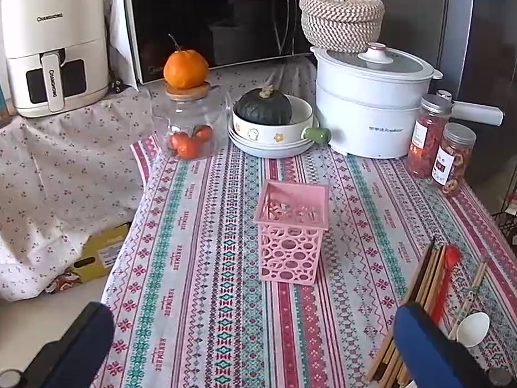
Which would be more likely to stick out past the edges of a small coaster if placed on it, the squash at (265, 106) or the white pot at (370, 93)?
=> the white pot
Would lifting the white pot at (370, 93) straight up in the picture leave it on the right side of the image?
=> yes
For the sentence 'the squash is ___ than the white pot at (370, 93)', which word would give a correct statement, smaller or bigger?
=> smaller
